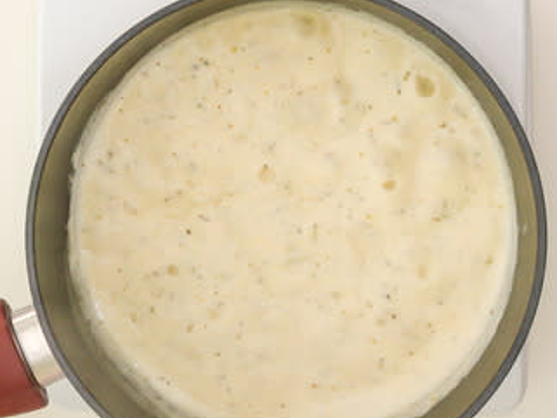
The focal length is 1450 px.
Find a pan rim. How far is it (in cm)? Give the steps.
Pixel: (483, 80)
Opposite edges: (40, 148), (535, 309)
Span in the image = √((535 − 40)² + (309 − 148)²) = 521 px
True span ≈ 18.1 cm
Distance = focal length × true span ÷ span in the image = 1450 × 18.1 ÷ 521 = 50.4 cm
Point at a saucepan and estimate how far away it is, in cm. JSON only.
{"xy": [73, 352], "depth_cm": 52.9}
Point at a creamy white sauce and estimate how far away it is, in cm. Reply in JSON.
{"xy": [292, 226], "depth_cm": 54.7}
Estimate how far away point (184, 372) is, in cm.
55.9
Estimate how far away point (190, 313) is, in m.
0.55
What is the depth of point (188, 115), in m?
0.55
